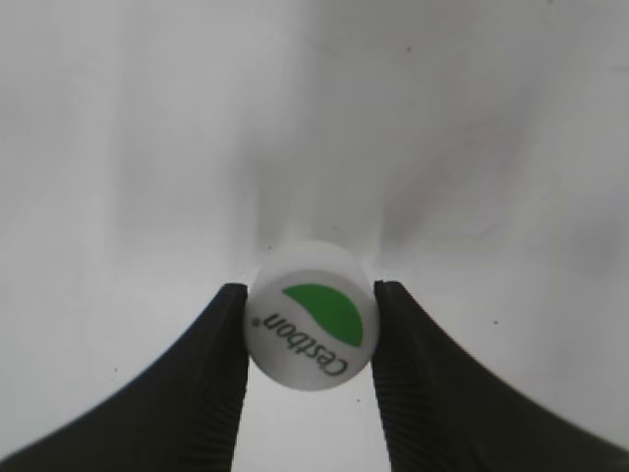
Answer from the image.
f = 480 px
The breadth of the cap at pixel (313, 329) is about 0.03 m.
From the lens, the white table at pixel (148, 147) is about 0.14 m away.
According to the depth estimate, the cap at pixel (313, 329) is 0.11 m from the camera.
